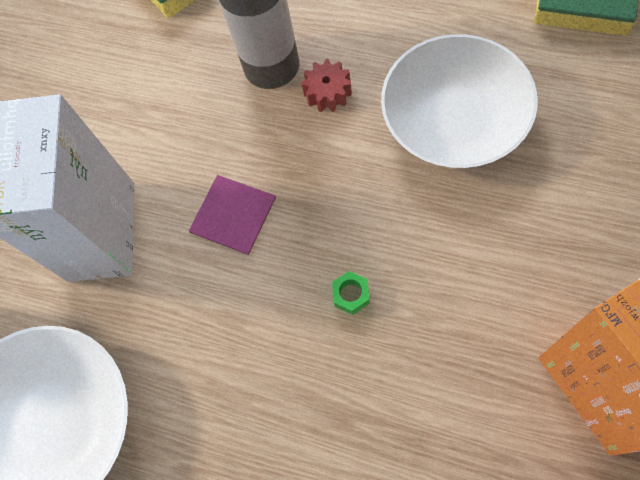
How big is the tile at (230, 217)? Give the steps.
Physical size ≈ 6.3 cm
Edges: (221, 243), (243, 184)
Apparent size = √((243 − 221)² + (243 − 184)²) = 63 px
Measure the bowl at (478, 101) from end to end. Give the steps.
Physical size ≈ 14.4 cm
Edges: (381, 101), (536, 101)
Apparent size = 536 − 381 = 155 px
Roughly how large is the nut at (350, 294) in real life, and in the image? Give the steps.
Physical size ≈ 3.9 cm
Edges: (348, 271), (352, 314)
Apparent size = √((352 − 348)² + (314 − 271)²) = 43 px
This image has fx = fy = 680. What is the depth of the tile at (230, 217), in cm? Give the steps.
Depth = focal length × physical size ÷ apparent size = 680 × 6.3 ÷ 63 = 68.0 cm
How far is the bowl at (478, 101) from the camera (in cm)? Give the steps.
Depth = focal length × physical size ÷ apparent size = 680 × 14.4 ÷ 155 = 63.2 cm
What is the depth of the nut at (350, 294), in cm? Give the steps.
Depth = focal length × physical size ÷ apparent size = 680 × 3.9 ÷ 43 = 61.7 cm
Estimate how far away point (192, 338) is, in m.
0.62
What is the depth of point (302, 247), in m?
0.64
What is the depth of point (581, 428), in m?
0.56
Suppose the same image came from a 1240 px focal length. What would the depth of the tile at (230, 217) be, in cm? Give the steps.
Depth = focal length × physical size ÷ apparent size = 1240 × 6.3 ÷ 63 = 124.0 cm
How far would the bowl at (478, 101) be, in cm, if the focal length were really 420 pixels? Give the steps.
Depth = focal length × physical size ÷ apparent size = 420 × 14.4 ÷ 155 = 39.0 cm
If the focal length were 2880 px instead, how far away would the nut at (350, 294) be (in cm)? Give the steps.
Depth = focal length × physical size ÷ apparent size = 2880 × 3.9 ÷ 43 = 261.2 cm
